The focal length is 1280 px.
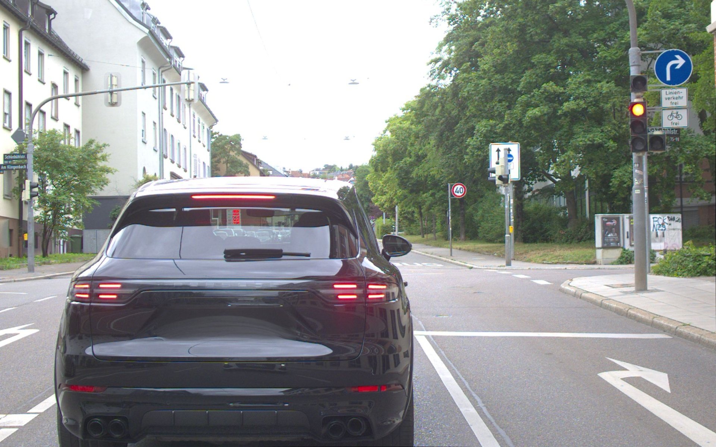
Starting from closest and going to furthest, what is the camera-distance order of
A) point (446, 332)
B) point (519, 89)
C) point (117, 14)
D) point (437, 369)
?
point (437, 369), point (446, 332), point (519, 89), point (117, 14)

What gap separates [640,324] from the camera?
1703cm

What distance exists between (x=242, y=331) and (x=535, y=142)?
4074 cm

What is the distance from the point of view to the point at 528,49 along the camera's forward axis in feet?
145

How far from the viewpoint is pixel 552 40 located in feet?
148

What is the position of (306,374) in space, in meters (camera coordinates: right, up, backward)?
(-0.25, -0.78, -6.47)

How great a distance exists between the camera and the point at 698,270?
23.6m

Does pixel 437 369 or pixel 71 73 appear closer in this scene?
pixel 437 369

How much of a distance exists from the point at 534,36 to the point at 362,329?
3977 centimetres

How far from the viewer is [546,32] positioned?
43282 mm

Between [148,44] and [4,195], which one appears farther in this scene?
[148,44]

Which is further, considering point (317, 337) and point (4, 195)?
point (4, 195)

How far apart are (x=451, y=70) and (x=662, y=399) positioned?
1751 inches

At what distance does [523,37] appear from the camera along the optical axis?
1786 inches

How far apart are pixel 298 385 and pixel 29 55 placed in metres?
51.8

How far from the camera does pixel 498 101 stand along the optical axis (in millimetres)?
46048

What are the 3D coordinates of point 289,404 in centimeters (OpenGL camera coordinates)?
(-33, -92, -634)

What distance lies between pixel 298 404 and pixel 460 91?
2006 inches

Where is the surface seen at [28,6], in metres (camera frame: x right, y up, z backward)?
(-14.94, 9.65, -58.31)

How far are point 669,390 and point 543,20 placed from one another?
33963mm

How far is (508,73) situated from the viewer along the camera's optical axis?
4819 cm

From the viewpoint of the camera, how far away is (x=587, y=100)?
4139 cm

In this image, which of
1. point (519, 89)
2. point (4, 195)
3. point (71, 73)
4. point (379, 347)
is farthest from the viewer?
point (71, 73)
